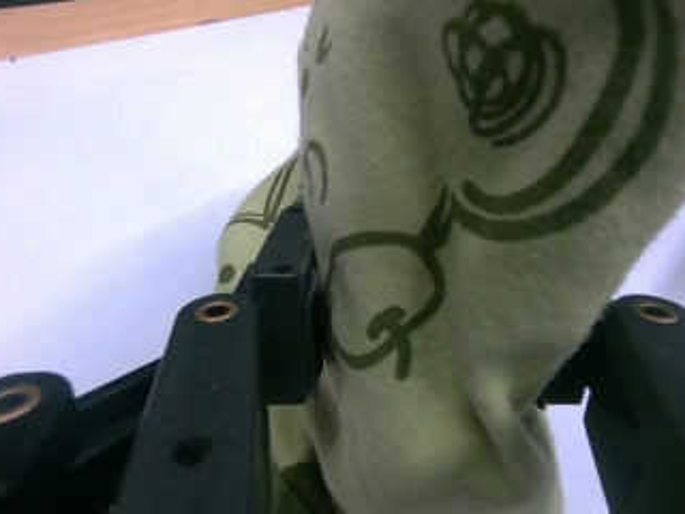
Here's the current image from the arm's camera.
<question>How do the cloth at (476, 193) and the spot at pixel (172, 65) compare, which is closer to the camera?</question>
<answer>cloth at (476, 193)</answer>
